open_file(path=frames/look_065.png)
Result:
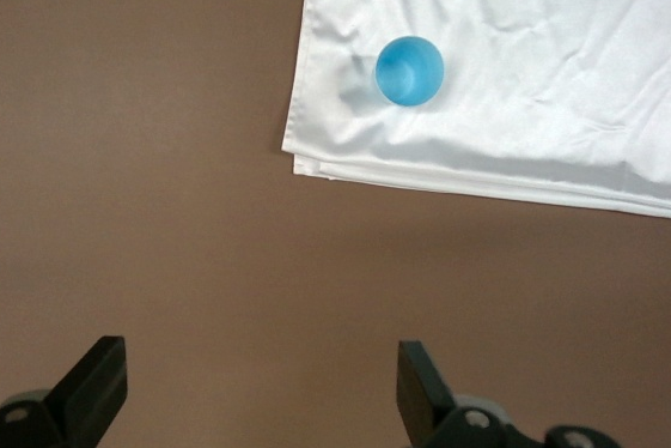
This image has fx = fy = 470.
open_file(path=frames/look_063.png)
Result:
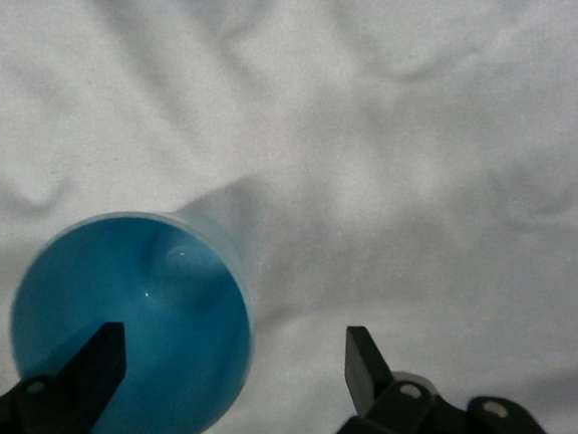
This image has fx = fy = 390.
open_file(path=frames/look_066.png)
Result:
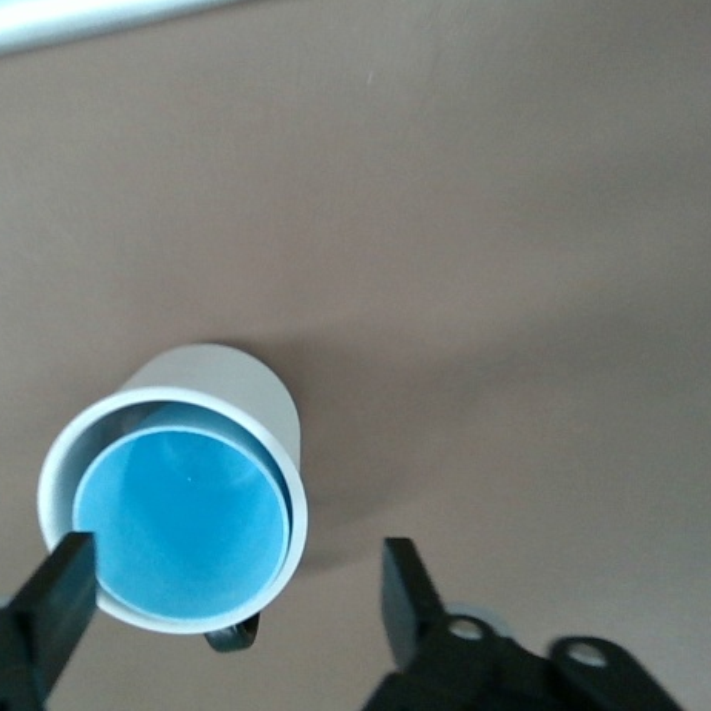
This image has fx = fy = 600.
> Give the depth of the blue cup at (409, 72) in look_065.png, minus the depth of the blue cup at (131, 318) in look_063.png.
316 millimeters
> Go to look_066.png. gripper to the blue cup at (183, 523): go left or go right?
left
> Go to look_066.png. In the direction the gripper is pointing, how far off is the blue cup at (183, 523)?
83 millimeters
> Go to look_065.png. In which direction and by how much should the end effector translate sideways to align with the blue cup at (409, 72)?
136 millimeters to the right
